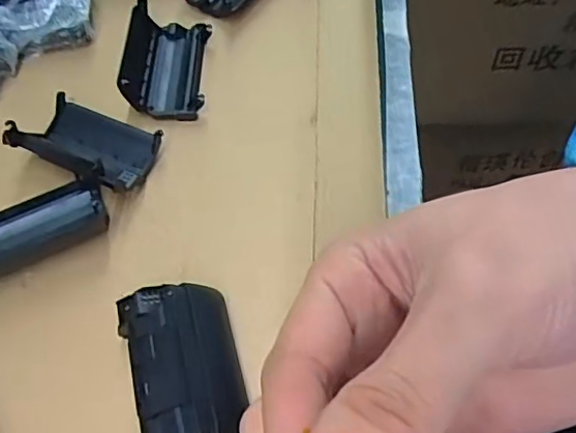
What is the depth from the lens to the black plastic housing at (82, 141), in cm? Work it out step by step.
Edge pixels: (6, 121), (148, 175)
True span parallel to the image plane: about 8.0 cm
Span in the image = sqrt((148 - 6)^2 + (175 - 121)^2) = 152 px
Focal length: about 580 px
Distance = focal length * true span / span in the image = 580 * 8.0 / 152 = 30.5 cm
